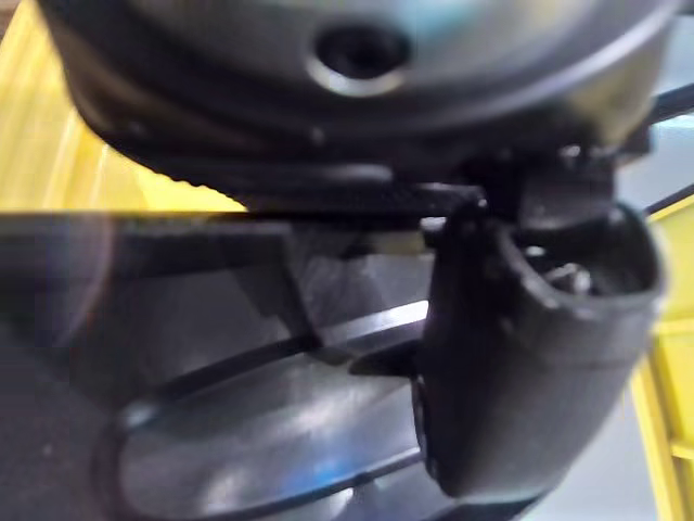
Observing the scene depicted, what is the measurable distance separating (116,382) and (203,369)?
0.018 meters

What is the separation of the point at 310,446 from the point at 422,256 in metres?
0.063

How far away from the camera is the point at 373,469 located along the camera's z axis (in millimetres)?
102

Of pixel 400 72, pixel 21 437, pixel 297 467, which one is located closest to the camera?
pixel 400 72

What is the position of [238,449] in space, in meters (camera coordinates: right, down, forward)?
(-0.033, 0.046, 0.087)

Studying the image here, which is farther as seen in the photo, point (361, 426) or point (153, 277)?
point (361, 426)

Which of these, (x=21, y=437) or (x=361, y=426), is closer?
(x=21, y=437)

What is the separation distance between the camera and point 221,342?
79mm

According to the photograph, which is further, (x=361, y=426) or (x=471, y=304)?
(x=361, y=426)

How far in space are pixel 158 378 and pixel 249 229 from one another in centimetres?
4.1

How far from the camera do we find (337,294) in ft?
0.276

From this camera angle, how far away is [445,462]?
66 millimetres

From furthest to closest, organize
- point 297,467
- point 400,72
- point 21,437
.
point 297,467 → point 21,437 → point 400,72

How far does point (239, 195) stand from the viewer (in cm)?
6.4

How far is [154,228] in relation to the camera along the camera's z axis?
2.61 inches

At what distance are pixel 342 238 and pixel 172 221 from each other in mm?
36

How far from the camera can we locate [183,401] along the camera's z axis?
0.080m

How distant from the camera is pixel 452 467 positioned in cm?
6.5

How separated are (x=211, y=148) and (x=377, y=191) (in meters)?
0.029

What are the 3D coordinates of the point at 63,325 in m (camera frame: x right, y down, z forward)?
(-0.061, 0.009, 0.066)

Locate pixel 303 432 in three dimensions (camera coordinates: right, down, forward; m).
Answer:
(-0.016, 0.044, 0.092)

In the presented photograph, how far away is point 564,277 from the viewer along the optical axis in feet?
0.170

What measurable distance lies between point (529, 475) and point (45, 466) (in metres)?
0.102
